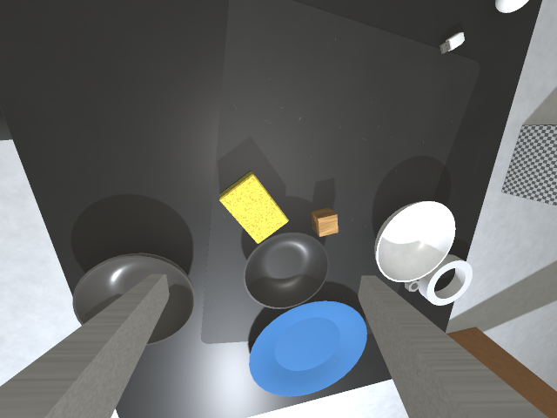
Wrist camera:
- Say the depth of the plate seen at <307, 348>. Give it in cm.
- Around 49 cm.
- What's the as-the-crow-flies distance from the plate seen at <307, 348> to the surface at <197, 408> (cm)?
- Around 25 cm.
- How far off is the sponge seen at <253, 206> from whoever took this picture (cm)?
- Around 34 cm.
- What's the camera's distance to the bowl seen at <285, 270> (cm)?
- Around 42 cm.
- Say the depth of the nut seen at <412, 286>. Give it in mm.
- Around 501 mm.
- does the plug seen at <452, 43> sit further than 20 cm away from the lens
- Yes.
